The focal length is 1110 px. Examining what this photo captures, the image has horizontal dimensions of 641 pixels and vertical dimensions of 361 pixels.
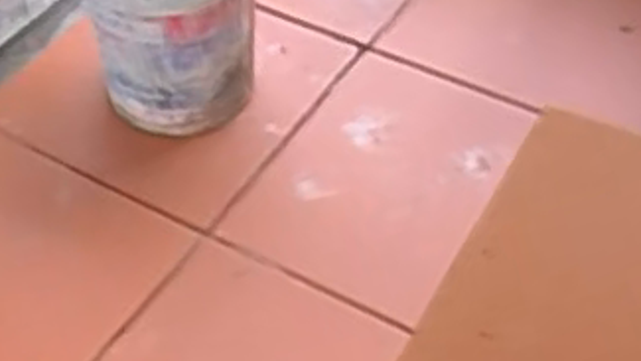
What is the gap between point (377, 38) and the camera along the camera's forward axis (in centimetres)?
200.6

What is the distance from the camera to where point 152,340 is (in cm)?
156.8

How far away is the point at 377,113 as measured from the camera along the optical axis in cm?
186.2

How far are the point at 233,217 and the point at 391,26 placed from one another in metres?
0.509

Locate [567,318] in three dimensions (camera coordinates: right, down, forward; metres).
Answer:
(0.105, 0.059, 0.477)

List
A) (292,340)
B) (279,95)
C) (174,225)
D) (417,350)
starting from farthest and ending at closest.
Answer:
(279,95)
(174,225)
(292,340)
(417,350)

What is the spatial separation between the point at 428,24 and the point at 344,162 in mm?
361

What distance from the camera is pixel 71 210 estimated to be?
5.661 feet

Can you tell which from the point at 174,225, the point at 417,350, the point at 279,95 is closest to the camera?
the point at 417,350

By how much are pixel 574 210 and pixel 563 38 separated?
150.0 centimetres

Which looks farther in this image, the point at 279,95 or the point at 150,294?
the point at 279,95

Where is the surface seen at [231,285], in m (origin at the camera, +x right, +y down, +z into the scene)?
(-0.134, 0.157, 1.657)

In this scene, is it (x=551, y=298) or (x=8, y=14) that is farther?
(x=8, y=14)

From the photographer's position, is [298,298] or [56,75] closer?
[298,298]

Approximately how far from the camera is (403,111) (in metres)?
1.869

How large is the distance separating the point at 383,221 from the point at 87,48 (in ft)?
2.091

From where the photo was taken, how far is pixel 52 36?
196.5 cm

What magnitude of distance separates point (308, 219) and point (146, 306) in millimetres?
294

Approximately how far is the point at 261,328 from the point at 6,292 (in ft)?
1.225

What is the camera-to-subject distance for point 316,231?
1718 mm

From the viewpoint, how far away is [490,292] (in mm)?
493

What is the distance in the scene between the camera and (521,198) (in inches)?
20.33

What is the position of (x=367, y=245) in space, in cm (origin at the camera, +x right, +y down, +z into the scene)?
(7.1, 9.9, 167.9)
